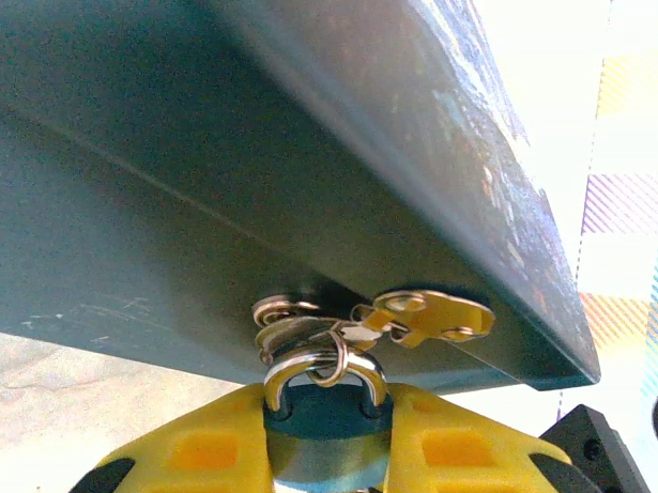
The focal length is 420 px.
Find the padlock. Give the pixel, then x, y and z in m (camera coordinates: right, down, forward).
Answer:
[326, 448], at (0.000, 0.037, 0.076)

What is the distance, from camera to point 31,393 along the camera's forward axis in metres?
0.118

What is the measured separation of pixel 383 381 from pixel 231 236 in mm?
43

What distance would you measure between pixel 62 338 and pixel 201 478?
0.200ft

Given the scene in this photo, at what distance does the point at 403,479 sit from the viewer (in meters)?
0.061

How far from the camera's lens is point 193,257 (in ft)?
0.216

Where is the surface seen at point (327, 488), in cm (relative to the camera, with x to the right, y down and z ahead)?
(0.0, 4.7, 8.1)

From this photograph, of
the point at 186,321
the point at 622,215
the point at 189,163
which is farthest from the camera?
the point at 622,215

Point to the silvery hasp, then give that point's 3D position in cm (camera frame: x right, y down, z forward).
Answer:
[287, 312], at (-0.8, 1.2, 7.6)

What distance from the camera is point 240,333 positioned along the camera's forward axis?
94mm

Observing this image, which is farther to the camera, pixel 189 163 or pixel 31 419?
pixel 31 419

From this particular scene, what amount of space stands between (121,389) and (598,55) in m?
0.657

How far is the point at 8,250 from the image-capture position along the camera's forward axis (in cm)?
6.4

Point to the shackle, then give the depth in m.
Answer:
(276, 384), 0.076 m

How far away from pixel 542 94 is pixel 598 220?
0.298m

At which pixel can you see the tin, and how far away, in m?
[203, 154], 0.040 m

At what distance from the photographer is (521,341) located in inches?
2.92

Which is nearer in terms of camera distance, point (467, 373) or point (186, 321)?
point (186, 321)

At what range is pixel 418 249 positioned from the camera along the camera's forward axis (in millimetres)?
52

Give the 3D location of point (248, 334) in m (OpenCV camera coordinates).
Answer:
(-0.018, 0.020, 0.094)

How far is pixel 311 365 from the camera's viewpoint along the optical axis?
7.5 cm
